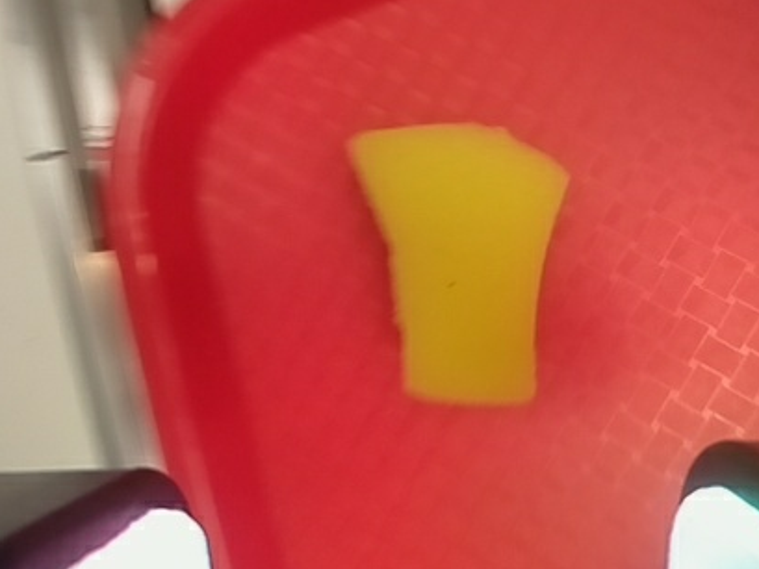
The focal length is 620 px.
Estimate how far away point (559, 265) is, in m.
0.17
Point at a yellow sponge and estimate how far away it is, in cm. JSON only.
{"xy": [461, 265], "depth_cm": 16.6}
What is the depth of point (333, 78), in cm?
17.3
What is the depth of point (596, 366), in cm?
16.2
